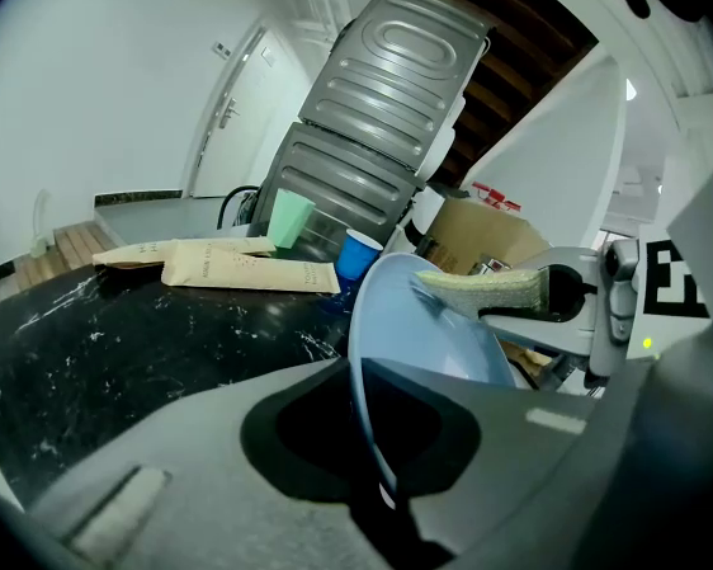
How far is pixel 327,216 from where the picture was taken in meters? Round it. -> 0.64 metres
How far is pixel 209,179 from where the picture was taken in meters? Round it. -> 1.62 metres
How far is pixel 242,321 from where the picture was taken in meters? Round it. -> 0.15 metres
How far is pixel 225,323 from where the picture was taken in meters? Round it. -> 0.14 metres
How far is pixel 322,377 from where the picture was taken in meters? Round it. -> 0.08 metres
